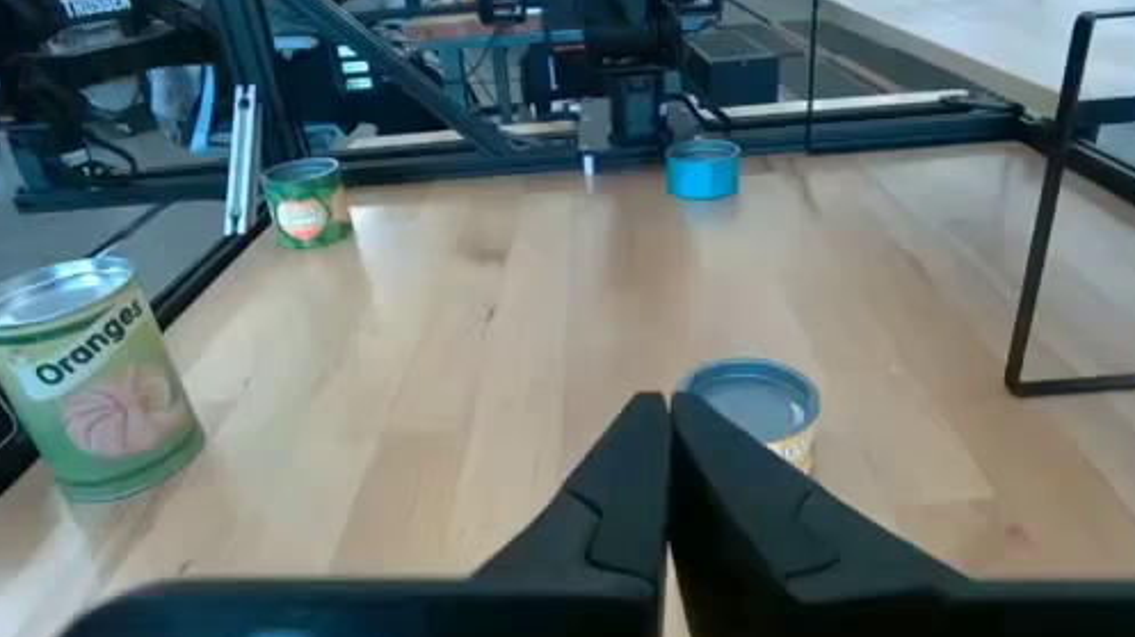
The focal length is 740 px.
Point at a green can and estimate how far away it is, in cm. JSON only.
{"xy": [62, 323], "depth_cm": 31.6}
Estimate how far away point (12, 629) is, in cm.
29.0
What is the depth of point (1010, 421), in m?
0.35
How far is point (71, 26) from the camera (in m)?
0.63
